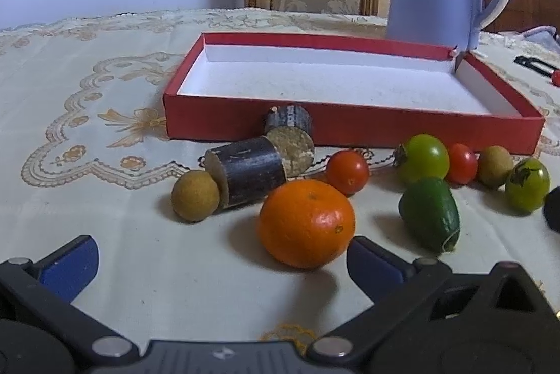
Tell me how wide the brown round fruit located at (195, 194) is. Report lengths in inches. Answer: 1.0 in
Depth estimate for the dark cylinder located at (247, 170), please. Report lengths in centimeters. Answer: 19.4 cm
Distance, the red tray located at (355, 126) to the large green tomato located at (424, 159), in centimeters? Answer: 5.9 cm
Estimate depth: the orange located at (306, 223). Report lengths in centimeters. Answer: 15.5 cm
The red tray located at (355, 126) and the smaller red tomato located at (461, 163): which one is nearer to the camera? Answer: The smaller red tomato
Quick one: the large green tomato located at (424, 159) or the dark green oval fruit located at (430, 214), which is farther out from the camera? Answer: The large green tomato
